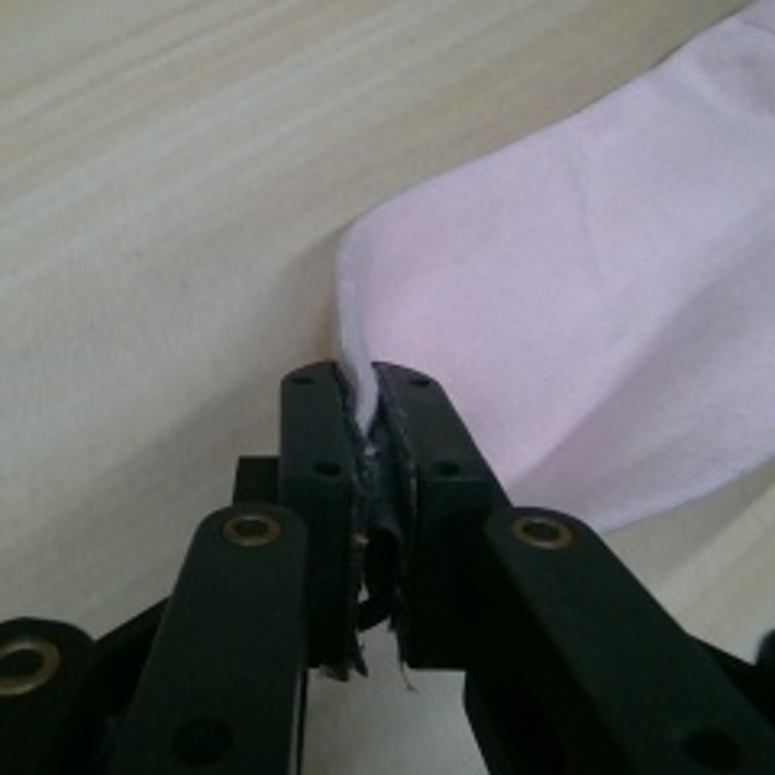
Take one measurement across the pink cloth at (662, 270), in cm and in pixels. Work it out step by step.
Real size ≈ 7.7 cm
Endpoints: (580, 115), (764, 460)
Apparent size = √((764 − 580)² + (460 − 115)²) = 391 px
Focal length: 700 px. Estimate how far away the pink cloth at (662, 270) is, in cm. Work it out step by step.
Depth = focal length × real size ÷ apparent size = 700 × 7.7 ÷ 391 = 13.8 cm
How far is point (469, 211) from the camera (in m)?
0.125
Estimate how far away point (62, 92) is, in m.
0.134
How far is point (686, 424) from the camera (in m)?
0.115
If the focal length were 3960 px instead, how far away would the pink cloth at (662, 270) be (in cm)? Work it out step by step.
Depth = focal length × real size ÷ apparent size = 3960 × 7.7 ÷ 391 = 78.0 cm
